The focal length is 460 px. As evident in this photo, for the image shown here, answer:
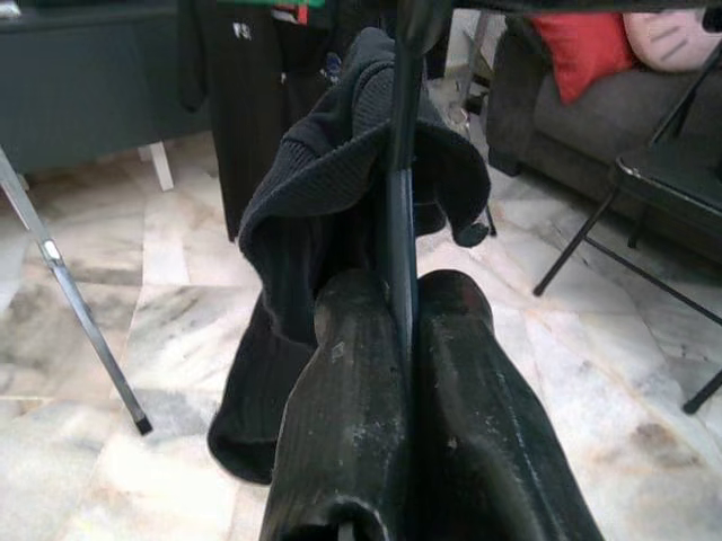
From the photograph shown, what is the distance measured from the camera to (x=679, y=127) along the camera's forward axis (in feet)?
3.597

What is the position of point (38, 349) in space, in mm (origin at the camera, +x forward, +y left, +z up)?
(1021, 731, -177)

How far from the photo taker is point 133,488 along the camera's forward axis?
2.666 feet

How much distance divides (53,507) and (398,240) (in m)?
0.972

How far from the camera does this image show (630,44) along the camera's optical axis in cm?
127.4

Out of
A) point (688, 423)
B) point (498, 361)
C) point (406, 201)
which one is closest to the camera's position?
point (498, 361)

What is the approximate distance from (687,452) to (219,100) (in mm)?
1190

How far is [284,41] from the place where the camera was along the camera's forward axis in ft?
2.774

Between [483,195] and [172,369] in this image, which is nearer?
[483,195]

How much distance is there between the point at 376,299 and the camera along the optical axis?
0.266ft

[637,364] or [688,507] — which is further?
[637,364]

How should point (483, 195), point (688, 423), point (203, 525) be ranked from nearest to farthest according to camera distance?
point (483, 195) → point (203, 525) → point (688, 423)

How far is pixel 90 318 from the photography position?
0.807 metres

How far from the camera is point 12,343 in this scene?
1031 mm

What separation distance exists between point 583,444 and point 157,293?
104.0 centimetres

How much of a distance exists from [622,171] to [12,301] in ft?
4.721

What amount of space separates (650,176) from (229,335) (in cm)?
96.0

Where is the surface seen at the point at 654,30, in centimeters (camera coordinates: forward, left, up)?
(120.7, -76.5, 63.6)

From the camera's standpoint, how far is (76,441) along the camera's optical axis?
0.869 m

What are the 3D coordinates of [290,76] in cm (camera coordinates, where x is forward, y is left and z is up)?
(89.5, 14.7, 38.2)

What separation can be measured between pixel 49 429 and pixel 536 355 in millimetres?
1035

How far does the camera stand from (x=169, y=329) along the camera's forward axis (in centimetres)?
107.9

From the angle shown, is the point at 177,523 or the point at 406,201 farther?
the point at 177,523
